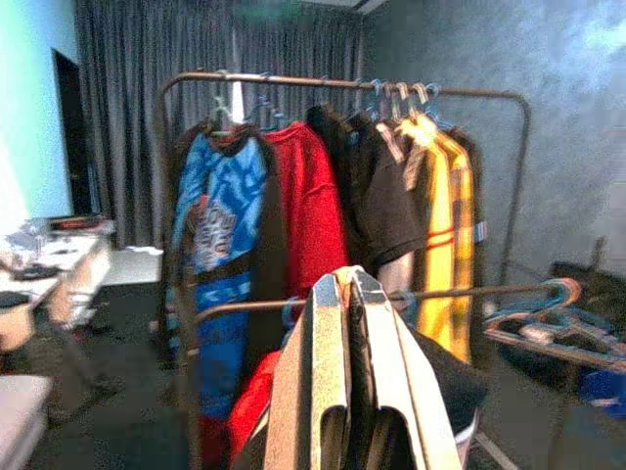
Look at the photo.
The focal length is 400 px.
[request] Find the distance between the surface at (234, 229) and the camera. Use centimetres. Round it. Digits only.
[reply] 78
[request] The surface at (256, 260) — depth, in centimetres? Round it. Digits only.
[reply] 78
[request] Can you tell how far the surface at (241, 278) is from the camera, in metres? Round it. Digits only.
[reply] 0.79
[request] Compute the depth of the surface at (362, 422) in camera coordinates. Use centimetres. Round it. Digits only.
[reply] 7
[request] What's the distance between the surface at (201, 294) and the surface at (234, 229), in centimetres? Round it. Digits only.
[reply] 15
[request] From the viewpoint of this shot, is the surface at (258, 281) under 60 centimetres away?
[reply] No.
